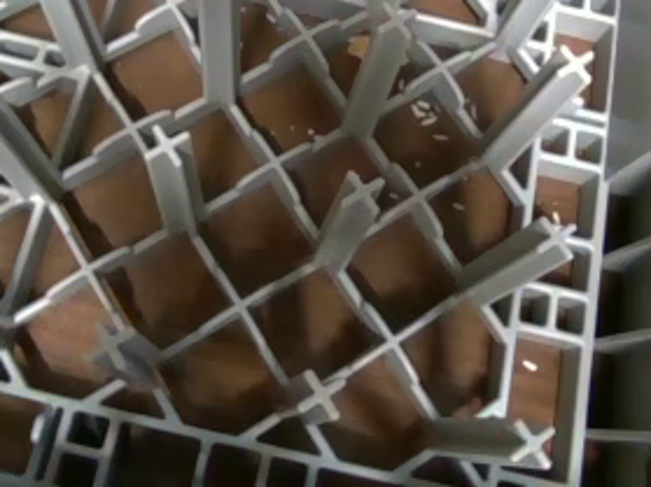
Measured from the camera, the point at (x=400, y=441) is 27.2 centimeters away.
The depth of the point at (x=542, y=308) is 28.6 centimeters.
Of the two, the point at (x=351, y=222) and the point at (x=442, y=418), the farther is the point at (x=442, y=418).
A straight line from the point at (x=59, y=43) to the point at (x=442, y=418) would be 18.7 centimeters long.
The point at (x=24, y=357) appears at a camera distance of 26.5 centimeters.
